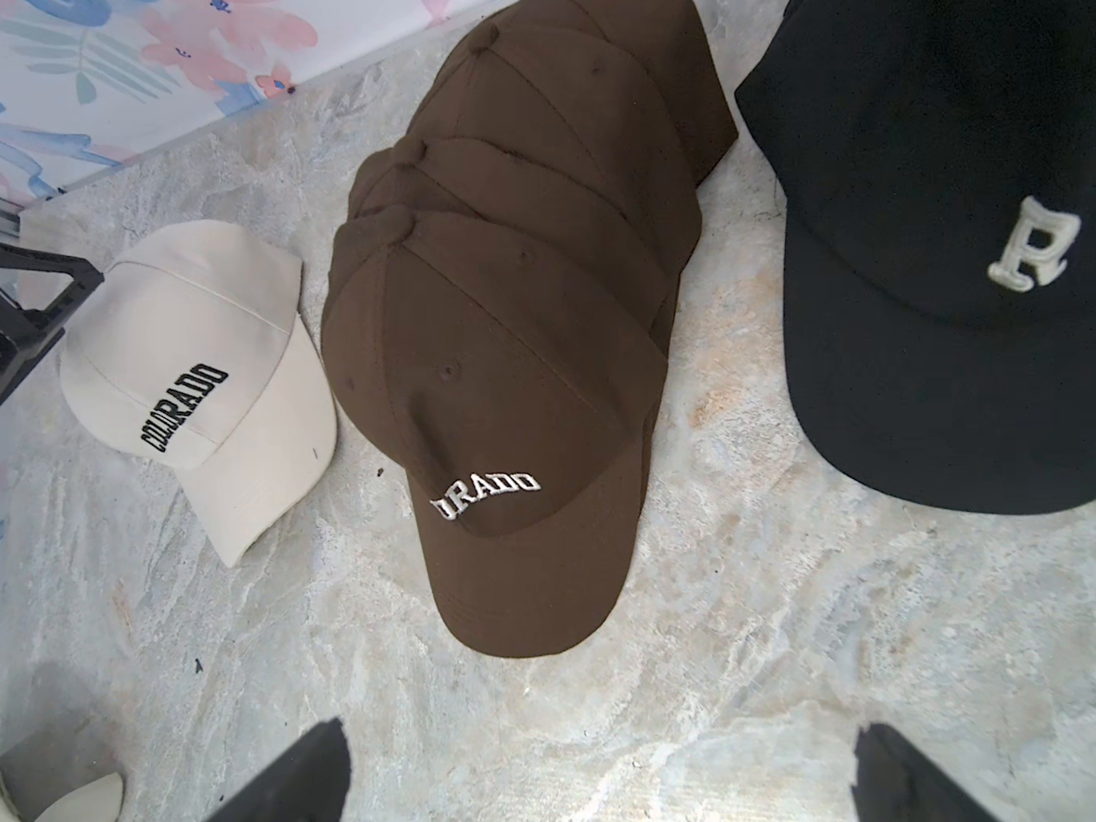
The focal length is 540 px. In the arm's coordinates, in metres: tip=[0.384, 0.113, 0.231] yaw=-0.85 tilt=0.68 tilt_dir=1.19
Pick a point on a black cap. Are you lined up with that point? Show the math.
Black cap: at (1021, 132)
Going straight down, the gripper lands at: (745, 598)
Offset right in the image ≈ 0.109 m
Offset up in the image ≈ 0.168 m
Image right, in the arm's axes = (cos(yaw), sin(yaw)) = (cos(-0.85), sin(-0.85)) = (0.660, -0.751)
Image up, in the arm's axes = (-sin(yaw), cos(yaw)) = (0.751, 0.660)
Move = offset right · image right + offset up · image up = 0.109 · (0.660, -0.751) + 0.168 · (0.751, 0.660) = (0.198, 0.029) m
New position = tip + move = (0.384, 0.113) + (0.198, 0.029) = (0.582, 0.142) m
Distance to move = √(0.198² + 0.029²) = 0.200 m
Lined up (within 0.02 m)? 0.200 ≥ 0.02, so no
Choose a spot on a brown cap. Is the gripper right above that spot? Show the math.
Brown cap: at (518, 235)
Going straight down, the gripper lands at: (745, 598)
Offset right in the image ≈ -0.076 m
Offset up in the image ≈ 0.148 m
Image right, in the arm's axes = (cos(yaw), sin(yaw)) = (cos(-0.85), sin(-0.85)) = (0.660, -0.751)
Image up, in the arm's axes = (-sin(yaw), cos(yaw)) = (0.751, 0.660)
Move = offset right · image right + offset up · image up = -0.076 · (0.660, -0.751) + 0.148 · (0.751, 0.660) = (0.061, 0.155) m
New position = tip + move = (0.384, 0.113) + (0.061, 0.155) = (0.445, 0.268) m
Distance to move = √(0.061² + 0.155²) = 0.167 m
Lined up (within 0.02 m)? 0.167 ≥ 0.02, so no
